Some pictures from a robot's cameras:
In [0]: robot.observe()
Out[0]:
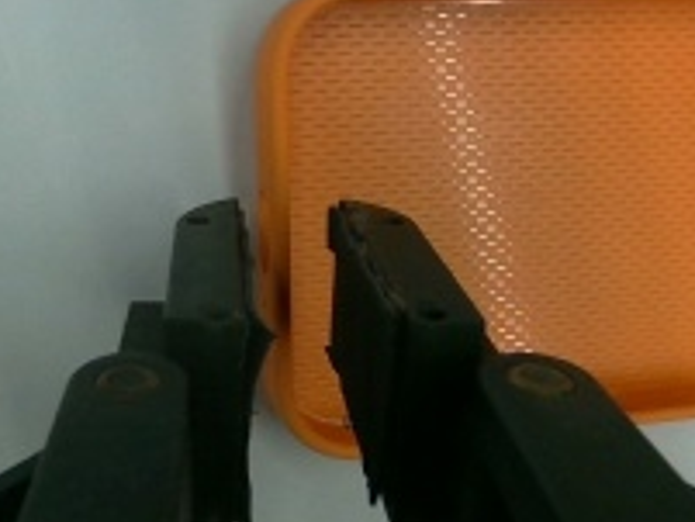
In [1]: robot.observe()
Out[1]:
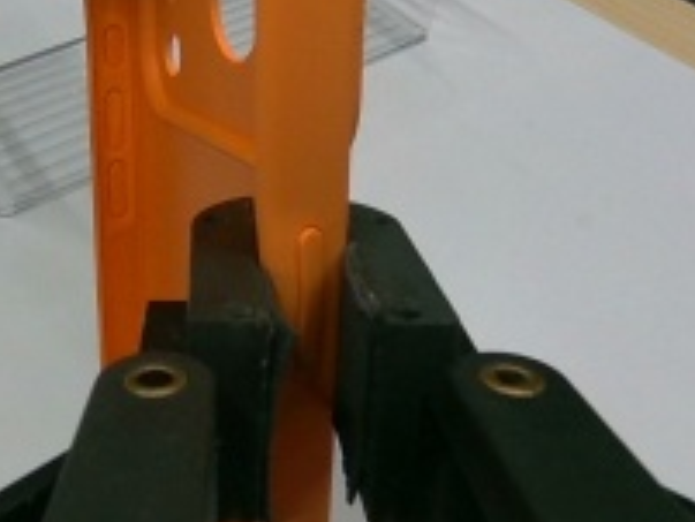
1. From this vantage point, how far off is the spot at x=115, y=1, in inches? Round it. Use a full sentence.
The spot at x=115, y=1 is at a depth of 5 in.
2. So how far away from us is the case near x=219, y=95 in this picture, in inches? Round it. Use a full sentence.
In this image, the depth of the case near x=219, y=95 is roughly 4 in.
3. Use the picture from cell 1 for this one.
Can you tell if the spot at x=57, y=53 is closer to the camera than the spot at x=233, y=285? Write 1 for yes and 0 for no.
0
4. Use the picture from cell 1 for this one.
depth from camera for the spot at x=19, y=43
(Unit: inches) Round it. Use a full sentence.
The spot at x=19, y=43 sits 14 in from the camera.
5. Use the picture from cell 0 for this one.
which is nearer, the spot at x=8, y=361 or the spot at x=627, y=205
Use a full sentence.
Between the spot at x=8, y=361 and the spot at x=627, y=205, the one more in the foreground is the spot at x=8, y=361.
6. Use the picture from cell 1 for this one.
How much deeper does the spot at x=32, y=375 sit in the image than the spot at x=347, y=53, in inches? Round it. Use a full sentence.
From the camera, the spot at x=32, y=375 is more distant than the spot at x=347, y=53 by 7 in.
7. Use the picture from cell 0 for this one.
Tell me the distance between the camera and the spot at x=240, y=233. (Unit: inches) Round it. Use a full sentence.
The camera depth at the spot at x=240, y=233 is 3 in.
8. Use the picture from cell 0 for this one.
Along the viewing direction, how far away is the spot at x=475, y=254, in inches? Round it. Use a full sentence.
Looking through the camera, the spot at x=475, y=254 is about 5 in away.
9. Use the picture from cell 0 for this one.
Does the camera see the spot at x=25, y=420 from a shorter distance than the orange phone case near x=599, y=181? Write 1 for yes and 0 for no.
1
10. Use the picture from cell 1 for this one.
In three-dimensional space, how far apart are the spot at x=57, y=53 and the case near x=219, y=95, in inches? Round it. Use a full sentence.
The real-world distance between the spot at x=57, y=53 and the case near x=219, y=95 is approximately 7 in.
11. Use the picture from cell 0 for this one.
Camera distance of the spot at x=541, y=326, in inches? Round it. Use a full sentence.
Looking through the camera, the spot at x=541, y=326 is about 6 in away.
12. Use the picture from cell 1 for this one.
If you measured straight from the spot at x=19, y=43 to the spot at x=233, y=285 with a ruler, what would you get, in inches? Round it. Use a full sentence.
The actual distance between the spot at x=19, y=43 and the spot at x=233, y=285 is close to 14 in.
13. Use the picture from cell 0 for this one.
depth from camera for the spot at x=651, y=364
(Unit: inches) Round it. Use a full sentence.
From the lens, the spot at x=651, y=364 is about 6 in away.
